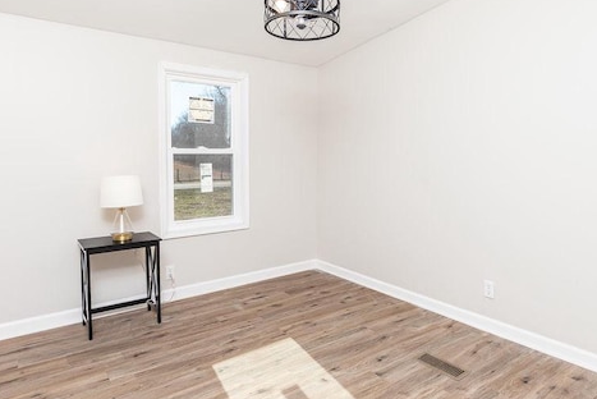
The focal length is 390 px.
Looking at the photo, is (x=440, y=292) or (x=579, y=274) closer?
(x=579, y=274)

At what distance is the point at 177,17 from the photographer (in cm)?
305

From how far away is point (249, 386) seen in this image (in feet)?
7.69

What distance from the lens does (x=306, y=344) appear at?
9.27 feet

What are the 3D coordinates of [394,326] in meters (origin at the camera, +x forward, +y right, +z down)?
(3.05, 0.74, 0.96)

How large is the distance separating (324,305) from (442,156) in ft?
5.35

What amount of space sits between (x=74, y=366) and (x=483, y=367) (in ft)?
8.32

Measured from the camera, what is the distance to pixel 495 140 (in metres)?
2.74

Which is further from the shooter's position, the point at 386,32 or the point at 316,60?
the point at 316,60

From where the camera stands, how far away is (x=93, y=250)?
2.94 meters

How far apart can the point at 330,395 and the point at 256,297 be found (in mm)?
1643

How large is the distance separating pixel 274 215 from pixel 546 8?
300 centimetres

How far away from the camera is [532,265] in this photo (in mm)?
2604

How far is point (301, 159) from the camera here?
4423mm

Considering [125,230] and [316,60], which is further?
[316,60]

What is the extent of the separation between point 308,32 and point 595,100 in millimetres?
2295

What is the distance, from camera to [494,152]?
2752mm

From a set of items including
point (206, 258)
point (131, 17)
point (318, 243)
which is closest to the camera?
point (131, 17)

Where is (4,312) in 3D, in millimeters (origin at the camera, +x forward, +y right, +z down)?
(3026, -2121, 808)

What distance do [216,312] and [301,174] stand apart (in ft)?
5.74

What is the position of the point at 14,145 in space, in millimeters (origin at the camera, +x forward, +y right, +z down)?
(2940, -2052, -402)

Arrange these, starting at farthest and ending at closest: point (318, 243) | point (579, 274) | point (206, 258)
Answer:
point (318, 243), point (206, 258), point (579, 274)

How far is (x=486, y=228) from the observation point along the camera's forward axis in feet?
9.34
